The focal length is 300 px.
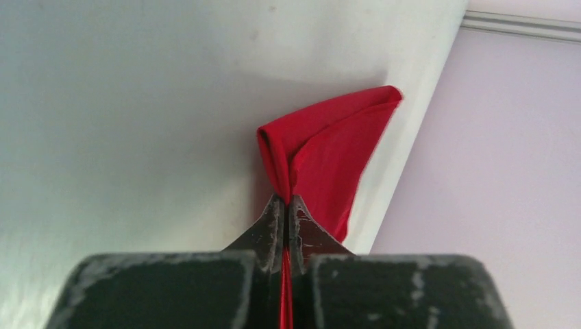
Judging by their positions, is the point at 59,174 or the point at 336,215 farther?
the point at 336,215

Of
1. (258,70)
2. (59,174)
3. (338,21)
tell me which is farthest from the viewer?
(338,21)

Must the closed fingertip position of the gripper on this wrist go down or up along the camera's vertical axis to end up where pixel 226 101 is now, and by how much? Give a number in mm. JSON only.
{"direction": "up", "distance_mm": 46}

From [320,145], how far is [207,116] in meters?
0.09

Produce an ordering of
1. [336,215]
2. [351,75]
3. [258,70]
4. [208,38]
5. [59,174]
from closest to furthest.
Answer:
[59,174] < [208,38] < [258,70] < [351,75] < [336,215]

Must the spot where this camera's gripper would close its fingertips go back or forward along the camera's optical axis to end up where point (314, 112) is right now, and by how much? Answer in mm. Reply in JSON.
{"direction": "forward", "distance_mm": 36}

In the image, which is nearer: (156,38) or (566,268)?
(156,38)

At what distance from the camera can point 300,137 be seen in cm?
17.6

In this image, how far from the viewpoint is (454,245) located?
68.2 centimetres

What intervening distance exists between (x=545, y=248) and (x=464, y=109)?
13.14 inches

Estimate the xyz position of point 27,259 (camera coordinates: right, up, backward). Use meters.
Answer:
(-0.076, -0.027, -0.084)

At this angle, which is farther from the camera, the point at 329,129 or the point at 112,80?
the point at 329,129

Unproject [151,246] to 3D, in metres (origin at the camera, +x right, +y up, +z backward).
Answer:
(-0.059, -0.034, -0.122)

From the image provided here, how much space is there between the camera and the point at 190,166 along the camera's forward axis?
0.12m

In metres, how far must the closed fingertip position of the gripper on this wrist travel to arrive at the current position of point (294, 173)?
0.03

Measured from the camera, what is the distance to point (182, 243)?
138mm

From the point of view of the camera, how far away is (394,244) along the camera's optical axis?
0.75 m

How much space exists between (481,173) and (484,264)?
0.20 meters

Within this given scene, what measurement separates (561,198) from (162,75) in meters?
0.77

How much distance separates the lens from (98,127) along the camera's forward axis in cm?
8.8

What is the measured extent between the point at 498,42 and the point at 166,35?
78.1cm

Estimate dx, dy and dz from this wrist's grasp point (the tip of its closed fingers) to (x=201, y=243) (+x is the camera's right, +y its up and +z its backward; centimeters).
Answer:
(-4.4, -2.2, 0.0)

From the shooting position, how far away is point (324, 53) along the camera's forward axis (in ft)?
0.61

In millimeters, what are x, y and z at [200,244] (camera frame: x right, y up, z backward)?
(-46, -40, -149)

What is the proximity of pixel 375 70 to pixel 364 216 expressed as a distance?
0.898 feet

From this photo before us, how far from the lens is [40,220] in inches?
3.29

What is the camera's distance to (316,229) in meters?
0.10
